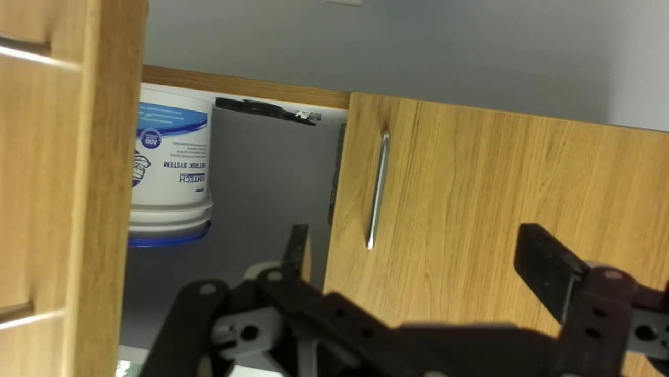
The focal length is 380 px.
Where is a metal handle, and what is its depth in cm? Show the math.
Position in the image: (378, 189)
Opposite edges: (370, 249), (387, 130)
Span in the image = √((387 - 370)² + (249 - 130)²) = 120 px
Actual span ≈ 10.5 cm
Distance = focal length · actual span / span in the image = 380 · 10.5 / 120 = 33.2 cm
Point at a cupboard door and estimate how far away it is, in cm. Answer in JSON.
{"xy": [470, 199], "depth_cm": 34.1}
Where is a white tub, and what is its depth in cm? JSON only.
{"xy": [172, 156], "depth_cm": 47.1}
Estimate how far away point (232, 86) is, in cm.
38.7
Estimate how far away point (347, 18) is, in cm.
69.9
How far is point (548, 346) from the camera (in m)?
0.088
